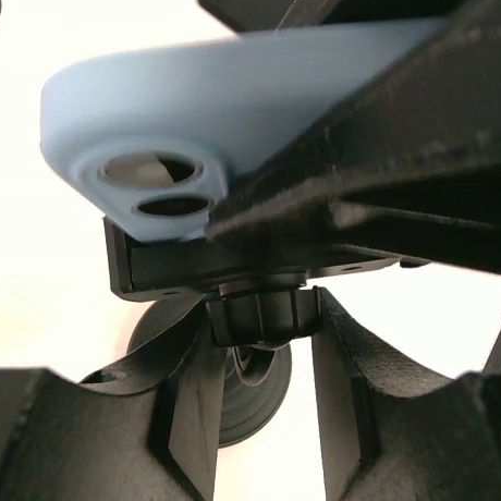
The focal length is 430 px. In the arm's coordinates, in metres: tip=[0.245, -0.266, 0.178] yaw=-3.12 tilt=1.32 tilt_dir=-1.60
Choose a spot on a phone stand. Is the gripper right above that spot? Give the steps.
Phone stand: at (261, 310)
Where the gripper would land: (268, 295)
Error right in the image ≈ -0.008 m
Error up in the image ≈ -0.015 m
Image right, in the arm's axes = (cos(yaw), sin(yaw)) = (cos(-3.12), sin(-3.12)) = (-1.000, -0.022)
Image up, in the arm's axes = (-sin(yaw), cos(yaw)) = (0.022, -1.000)
Move = error right * image right + error up * image up = -0.008 * (-1.000, -0.022) + (-0.015) * (0.022, -1.000) = (0.008, 0.015) m
Target = tip + move = (0.245, -0.266) + (0.008, 0.015) = (0.253, -0.251) m
Length of the move = sqrt(0.008^2 + 0.015^2) = 0.017 m
Lined up (within 0.02 m)? 0.017 < 0.02, so yes
